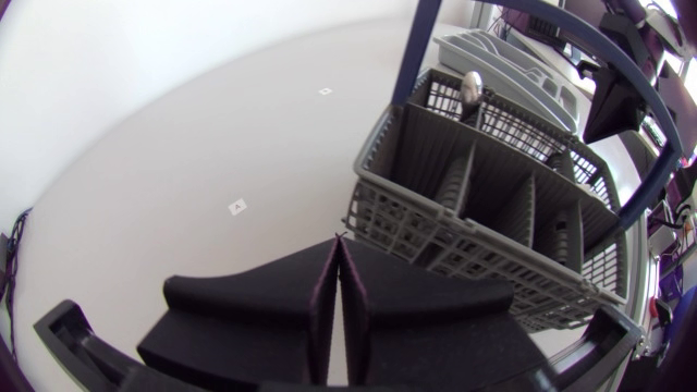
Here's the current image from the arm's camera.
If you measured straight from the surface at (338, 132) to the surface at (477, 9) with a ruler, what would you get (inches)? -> 33.3 inches
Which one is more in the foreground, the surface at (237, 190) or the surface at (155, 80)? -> the surface at (237, 190)
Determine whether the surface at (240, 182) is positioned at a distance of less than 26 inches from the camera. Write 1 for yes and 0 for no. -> 1
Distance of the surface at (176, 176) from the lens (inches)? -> 10.8 inches
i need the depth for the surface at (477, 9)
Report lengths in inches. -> 25.8 inches
